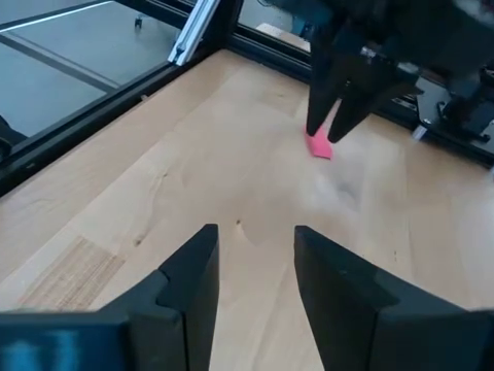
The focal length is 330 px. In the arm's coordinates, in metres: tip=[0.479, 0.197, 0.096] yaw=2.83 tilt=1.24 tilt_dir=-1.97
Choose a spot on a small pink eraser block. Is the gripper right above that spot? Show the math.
Small pink eraser block: pixel (320, 146)
Where the gripper would land: (203, 364)
Gap right in the picture ≈ 0.113 m
Gap up in the picture ≈ 0.232 m
Picture right, in the arm's axes = (cos(yaw), sin(yaw)) = (cos(2.83), sin(2.83)) = (-0.952, 0.307)
Picture up, in the arm's axes = (-sin(yaw), cos(yaw)) = (-0.307, -0.952)
Move = gap right · picture right + gap up · picture up = 0.113 · (-0.952, 0.307) + 0.232 · (-0.307, -0.952) = (-0.179, -0.186) m
New position = tip + move = (0.479, 0.197) + (-0.179, -0.186) = (0.300, 0.011) m
Length of the move = √((-0.179)² + (-0.186)²) = 0.258 m
Lined up (within 0.02 m)? 0.258 ≥ 0.02, so no
